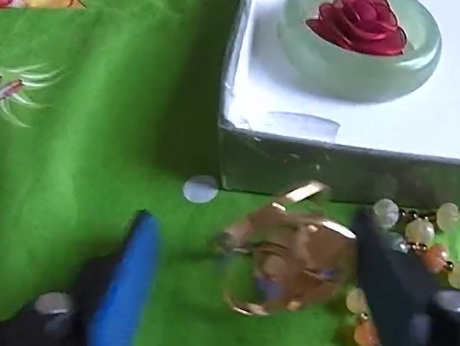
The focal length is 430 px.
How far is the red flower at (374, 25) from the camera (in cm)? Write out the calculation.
Real size: about 4.2 cm
Edge pixels: (322, 3), (406, 40)
Size in the image = sqrt((406 - 322)^2 + (40 - 3)^2) = 92 px
Depth = focal length * real size / size in the image = 430 * 4.2 / 92 = 19.6 cm
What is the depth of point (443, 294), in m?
0.08
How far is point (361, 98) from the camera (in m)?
0.18
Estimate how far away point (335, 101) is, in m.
0.18
